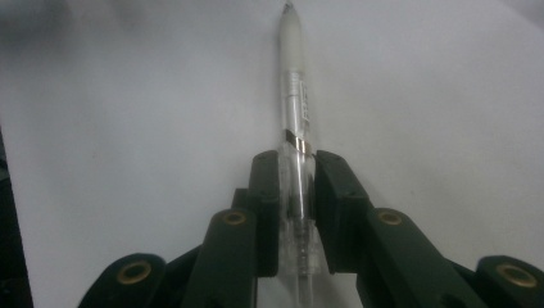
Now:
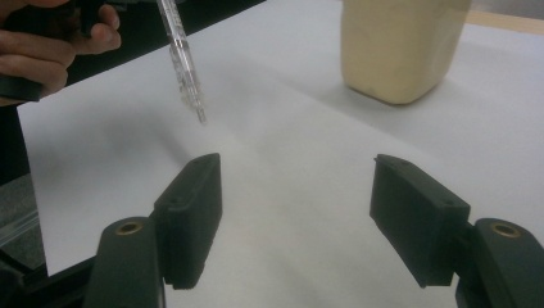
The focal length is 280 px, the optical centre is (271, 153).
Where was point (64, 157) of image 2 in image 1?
[44, 31]
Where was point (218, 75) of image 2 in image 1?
out of view
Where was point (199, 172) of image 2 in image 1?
on the gripper
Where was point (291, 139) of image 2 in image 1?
[482, 92]
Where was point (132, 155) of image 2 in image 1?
[173, 57]
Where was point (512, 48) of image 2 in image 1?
out of view
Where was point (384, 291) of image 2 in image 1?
out of view
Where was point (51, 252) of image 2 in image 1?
[33, 233]
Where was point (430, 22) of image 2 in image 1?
out of view
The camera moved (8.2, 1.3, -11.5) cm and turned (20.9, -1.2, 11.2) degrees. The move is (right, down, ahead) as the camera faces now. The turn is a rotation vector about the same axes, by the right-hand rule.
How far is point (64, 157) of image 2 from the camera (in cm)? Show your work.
In image 1: (44, 31)
Lens distortion: small
Corrected for the turn = (44, 31) rotated by (-20.9, 1.2, -11.2) degrees = (58, 182)
Parallax in y = 182 - 157 = 25 px
Pixels from centre = 182 - 153 = 29 px
Depth = (focal length * move down - pixels from centre * move ahead) / parallax = (280 * 1.3 - 29 * (-11.5)) / 25 = (364 - (-333.5)) / 25 = 697.5 / 25 = 27.9 cm
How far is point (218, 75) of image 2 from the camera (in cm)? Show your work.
In image 1: out of view, so can't triangulate
Estimated depth ≈ 35.6 cm
